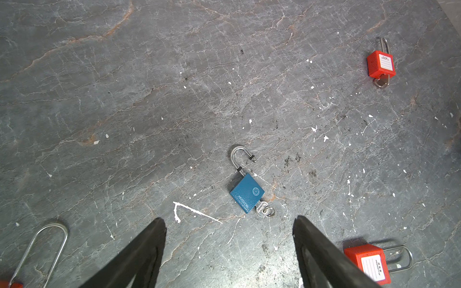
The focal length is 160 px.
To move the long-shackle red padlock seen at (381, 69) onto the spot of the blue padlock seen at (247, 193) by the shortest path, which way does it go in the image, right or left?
left

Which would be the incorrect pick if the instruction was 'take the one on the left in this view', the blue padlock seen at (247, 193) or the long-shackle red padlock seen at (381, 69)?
the long-shackle red padlock

